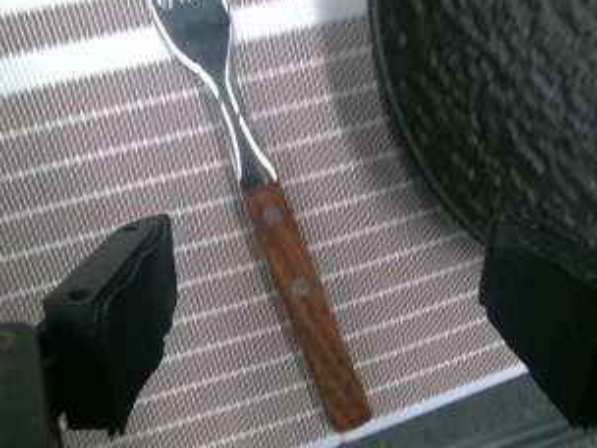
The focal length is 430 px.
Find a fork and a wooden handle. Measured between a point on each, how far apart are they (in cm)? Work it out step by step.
Fork: at (187, 0), depth ≈ 14.0 cm
Wooden handle: at (317, 336), depth ≈ 16.0 cm
Offset in the image plane ≈ 12.4 cm
Depth offset = 16.0 - 14.0 = 2.0 cm
Straight-line distance = √(offset in the image plane² + depth offset²) = √(12.4² + 2.0²) = 12.6 cm
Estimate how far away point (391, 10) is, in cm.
13.3
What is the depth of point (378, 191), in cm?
16.2
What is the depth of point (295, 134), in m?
0.15
